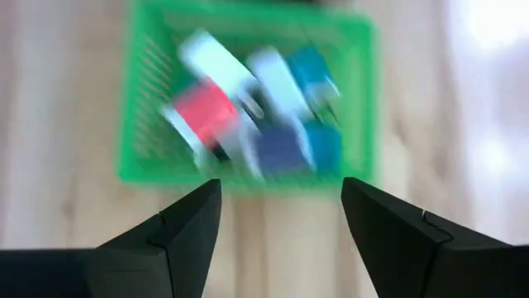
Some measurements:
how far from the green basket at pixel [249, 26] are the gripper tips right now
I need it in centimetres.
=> approx. 12.1 centimetres
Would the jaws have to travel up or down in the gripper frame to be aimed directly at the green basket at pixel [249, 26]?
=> up
